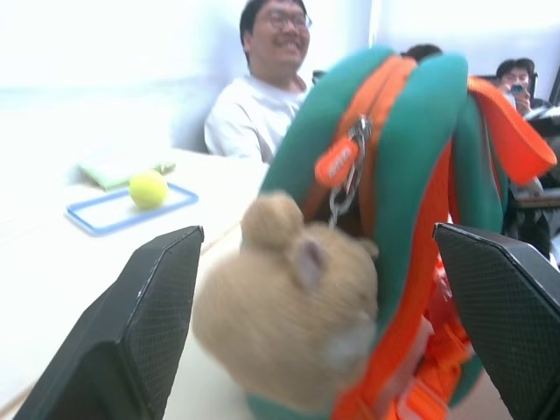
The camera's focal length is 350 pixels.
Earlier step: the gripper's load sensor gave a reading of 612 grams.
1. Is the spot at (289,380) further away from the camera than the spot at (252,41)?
no
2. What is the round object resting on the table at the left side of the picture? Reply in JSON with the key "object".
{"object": "ball"}
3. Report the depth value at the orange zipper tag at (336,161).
12 centimeters from the camera.
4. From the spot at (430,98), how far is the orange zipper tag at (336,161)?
Around 4 centimeters.
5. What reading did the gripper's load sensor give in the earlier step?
The load sensor gave a reading of 612 grams.
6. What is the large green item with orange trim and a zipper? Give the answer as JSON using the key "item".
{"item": "backpack"}
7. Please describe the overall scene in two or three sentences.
A bright room is seen from between two dark gripper fingers, with a bag and a furry toy close to the camera. A smiling person in glasses and a white top sits behind a pale table, and other people are in the background at the right.
